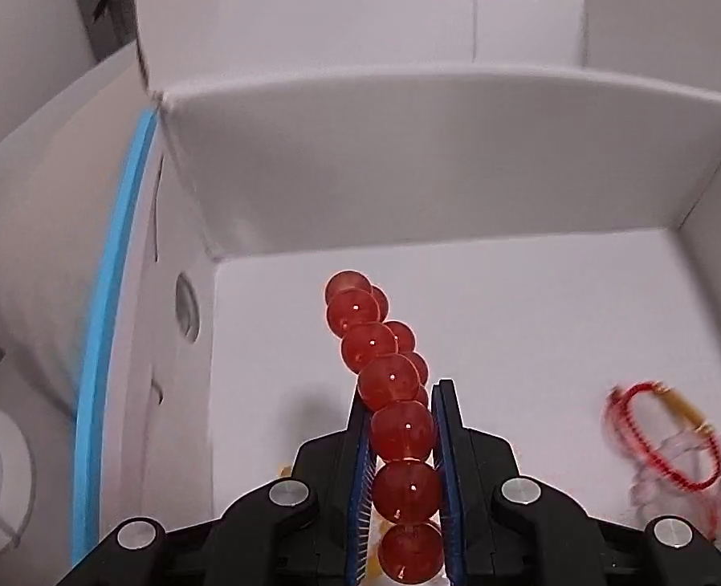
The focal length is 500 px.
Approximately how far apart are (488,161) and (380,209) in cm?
6.5

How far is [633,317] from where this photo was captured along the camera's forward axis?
0.271m

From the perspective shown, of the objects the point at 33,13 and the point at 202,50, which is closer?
the point at 202,50

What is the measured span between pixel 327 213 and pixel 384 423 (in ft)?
0.620

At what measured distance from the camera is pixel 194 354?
234 millimetres

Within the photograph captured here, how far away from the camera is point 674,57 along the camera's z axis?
11.07 inches

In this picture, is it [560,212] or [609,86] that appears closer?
[609,86]

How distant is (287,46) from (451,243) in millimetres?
237

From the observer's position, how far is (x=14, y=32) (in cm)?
59.0

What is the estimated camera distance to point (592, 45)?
0.393 meters

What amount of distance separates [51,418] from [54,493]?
0.474 feet

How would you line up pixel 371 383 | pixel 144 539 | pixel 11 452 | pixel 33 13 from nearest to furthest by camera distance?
pixel 144 539 → pixel 371 383 → pixel 33 13 → pixel 11 452

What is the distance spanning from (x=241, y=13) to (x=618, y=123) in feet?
1.053

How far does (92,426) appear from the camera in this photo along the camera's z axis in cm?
12.3

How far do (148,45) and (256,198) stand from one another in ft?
0.325

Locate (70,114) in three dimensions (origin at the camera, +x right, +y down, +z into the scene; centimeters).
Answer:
(-28.2, -16.8, 39.3)

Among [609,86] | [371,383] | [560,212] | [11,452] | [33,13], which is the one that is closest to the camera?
[371,383]

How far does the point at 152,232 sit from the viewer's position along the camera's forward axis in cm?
18.8

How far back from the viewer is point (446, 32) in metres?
0.396

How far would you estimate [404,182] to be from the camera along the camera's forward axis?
0.257 m

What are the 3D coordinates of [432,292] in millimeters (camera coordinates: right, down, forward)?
(41, 0, 281)

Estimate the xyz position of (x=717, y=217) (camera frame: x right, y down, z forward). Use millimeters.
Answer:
(237, -50, 265)
